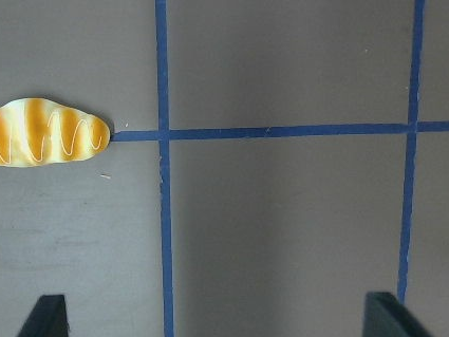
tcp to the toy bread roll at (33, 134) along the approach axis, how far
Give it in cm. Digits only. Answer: 29
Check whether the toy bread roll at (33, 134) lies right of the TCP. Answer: no
